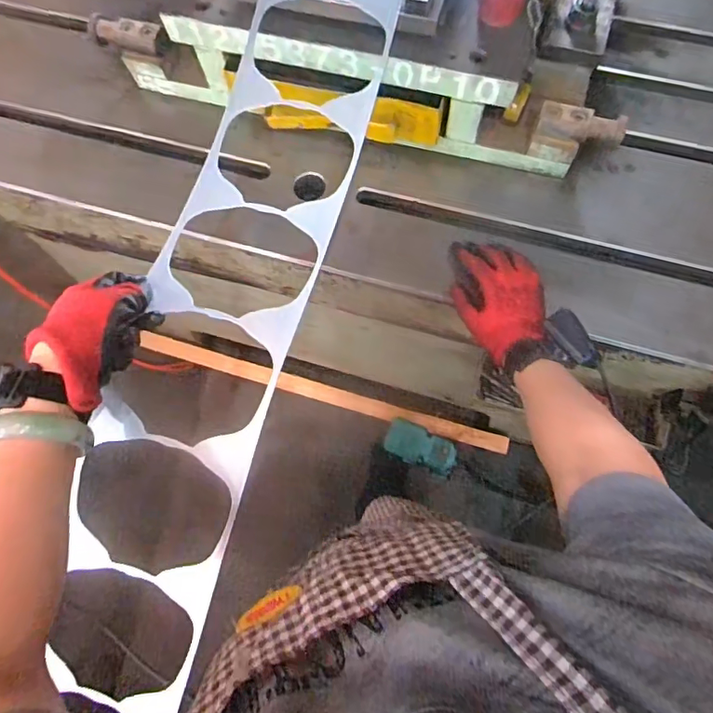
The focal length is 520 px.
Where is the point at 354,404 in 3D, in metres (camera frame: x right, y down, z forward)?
(-0.007, 0.135, 1.462)

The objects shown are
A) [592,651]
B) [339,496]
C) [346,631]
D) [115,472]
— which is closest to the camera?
[592,651]

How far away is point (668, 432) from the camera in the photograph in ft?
2.68

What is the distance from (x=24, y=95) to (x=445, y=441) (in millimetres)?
1133

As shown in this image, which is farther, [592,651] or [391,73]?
[391,73]

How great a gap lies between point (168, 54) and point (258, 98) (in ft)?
0.92

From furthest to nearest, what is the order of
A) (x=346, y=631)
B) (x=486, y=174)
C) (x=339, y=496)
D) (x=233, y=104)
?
1. (x=339, y=496)
2. (x=486, y=174)
3. (x=233, y=104)
4. (x=346, y=631)

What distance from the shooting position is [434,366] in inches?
52.08

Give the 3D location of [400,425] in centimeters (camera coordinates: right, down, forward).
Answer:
(11.7, 18.3, 137.3)

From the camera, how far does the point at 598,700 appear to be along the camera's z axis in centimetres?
21.5

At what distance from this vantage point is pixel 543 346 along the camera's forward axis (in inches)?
23.32

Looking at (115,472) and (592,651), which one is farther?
(115,472)

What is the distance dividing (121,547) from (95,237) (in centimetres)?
54.1

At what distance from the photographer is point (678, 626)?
8.95 inches

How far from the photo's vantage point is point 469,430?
142.0 cm

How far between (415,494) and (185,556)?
1.00 m

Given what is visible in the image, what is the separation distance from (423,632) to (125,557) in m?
0.31

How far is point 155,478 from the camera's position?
47.0 cm

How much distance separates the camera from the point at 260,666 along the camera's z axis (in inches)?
11.41

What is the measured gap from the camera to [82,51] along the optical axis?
0.78 meters

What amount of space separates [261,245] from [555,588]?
0.54 metres

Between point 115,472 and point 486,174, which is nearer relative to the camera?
point 115,472

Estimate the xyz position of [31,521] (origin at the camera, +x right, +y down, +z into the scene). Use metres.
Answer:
(-0.215, 0.109, 0.344)
